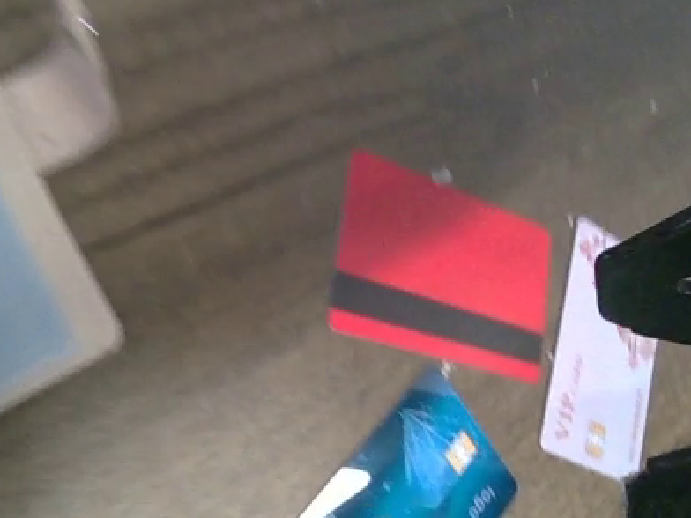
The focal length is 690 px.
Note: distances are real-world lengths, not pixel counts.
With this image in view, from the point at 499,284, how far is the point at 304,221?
0.249ft

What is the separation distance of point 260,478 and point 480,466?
77 millimetres

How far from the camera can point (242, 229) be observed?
7.08 inches

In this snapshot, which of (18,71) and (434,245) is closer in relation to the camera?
(18,71)

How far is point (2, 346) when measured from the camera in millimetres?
140

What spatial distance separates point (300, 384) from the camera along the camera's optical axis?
182 mm

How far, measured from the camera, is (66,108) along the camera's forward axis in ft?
0.521

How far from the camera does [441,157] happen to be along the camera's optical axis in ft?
0.739

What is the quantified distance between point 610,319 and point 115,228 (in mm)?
111

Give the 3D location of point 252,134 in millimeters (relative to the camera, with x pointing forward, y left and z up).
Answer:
(187, 25, 33)

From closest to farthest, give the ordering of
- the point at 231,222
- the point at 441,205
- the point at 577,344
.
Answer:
the point at 231,222
the point at 441,205
the point at 577,344

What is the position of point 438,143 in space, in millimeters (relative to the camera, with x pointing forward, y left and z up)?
(225, -29, 36)

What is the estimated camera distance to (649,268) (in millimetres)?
136

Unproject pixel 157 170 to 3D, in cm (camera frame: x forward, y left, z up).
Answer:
(16.9, 4.6, 2.2)

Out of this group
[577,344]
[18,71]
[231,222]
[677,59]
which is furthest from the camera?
[677,59]

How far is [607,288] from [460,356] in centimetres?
8.2

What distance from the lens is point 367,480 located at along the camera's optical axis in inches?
7.44

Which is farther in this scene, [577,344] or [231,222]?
[577,344]

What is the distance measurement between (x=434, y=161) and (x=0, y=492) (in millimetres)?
154

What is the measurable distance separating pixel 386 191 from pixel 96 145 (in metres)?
0.086

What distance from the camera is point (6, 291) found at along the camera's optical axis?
0.142 m

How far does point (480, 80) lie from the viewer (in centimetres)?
24.1

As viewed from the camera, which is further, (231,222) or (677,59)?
(677,59)
